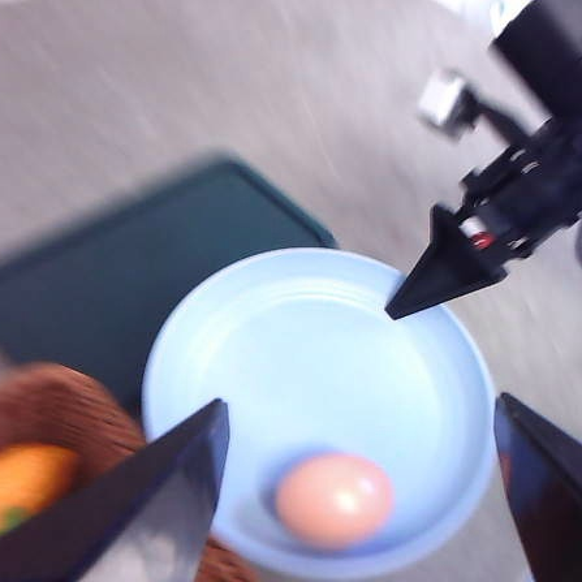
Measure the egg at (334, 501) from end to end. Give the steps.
Physical size ≈ 6.3 cm
Endpoints: (276, 501), (392, 501)
Size in pixels = 392 − 276 = 116 px
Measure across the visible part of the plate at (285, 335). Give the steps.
Physical size ≈ 20.0 cm
Endpoints: (227, 268), (425, 554)
Size in pixels = √((425 − 227)² + (554 − 268)²) = 348 px
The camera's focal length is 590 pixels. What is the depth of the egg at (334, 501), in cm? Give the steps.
Depth = focal length × physical size / size in pixels = 590 × 6.3 / 116 = 32.0 cm
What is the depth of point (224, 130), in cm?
63.1
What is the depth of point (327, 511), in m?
0.305
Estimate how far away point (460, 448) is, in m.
0.362
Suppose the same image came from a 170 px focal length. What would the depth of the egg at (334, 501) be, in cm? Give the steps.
Depth = focal length × physical size / size in pixels = 170 × 6.3 / 116 = 9.2 cm
